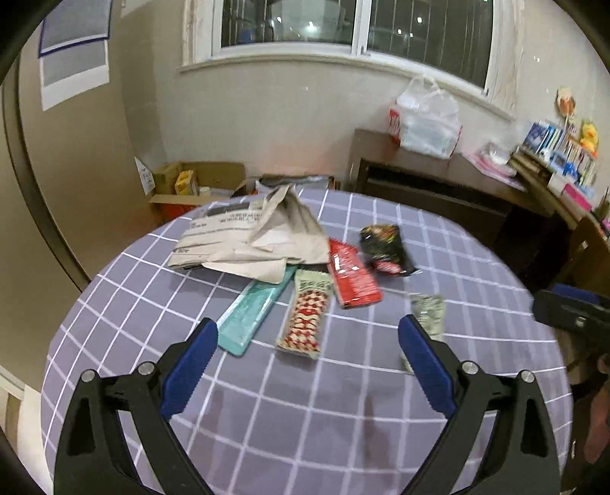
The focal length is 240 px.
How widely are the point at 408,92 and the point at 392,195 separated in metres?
0.48

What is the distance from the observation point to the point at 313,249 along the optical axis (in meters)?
0.21

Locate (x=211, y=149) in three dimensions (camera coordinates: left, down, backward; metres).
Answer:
(0.484, -0.539, -1.041)

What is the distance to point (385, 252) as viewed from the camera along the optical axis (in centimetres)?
21.2

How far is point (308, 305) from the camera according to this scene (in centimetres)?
17.7

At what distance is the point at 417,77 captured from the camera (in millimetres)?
657

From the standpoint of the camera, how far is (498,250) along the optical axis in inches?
37.50

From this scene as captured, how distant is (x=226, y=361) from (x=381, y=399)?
11.1 cm

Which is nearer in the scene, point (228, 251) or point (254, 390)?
point (254, 390)

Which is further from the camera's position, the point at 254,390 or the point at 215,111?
the point at 215,111

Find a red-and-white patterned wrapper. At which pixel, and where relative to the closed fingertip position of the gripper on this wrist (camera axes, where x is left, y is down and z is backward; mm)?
(307,318), offset (-1, 12, -36)

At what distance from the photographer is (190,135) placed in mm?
987

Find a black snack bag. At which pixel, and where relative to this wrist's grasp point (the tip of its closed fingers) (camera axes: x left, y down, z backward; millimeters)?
[385, 244], offset (-77, -45, -89)

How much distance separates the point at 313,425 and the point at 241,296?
114 millimetres

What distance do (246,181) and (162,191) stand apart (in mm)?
445

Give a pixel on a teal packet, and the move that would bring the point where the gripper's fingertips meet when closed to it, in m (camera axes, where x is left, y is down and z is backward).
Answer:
(252,312), offset (0.042, 0.010, -0.043)

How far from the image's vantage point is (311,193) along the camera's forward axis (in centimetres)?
30.9

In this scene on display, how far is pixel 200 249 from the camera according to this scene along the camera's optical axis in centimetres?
18.9

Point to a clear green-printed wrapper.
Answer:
[429,316]

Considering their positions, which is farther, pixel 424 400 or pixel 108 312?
pixel 108 312

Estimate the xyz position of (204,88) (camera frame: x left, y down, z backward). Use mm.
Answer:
(477, -775, -810)

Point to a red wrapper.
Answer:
(353, 278)

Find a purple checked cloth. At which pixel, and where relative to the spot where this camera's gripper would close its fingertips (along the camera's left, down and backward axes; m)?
(343, 400), offset (-0.025, 0.062, -0.002)
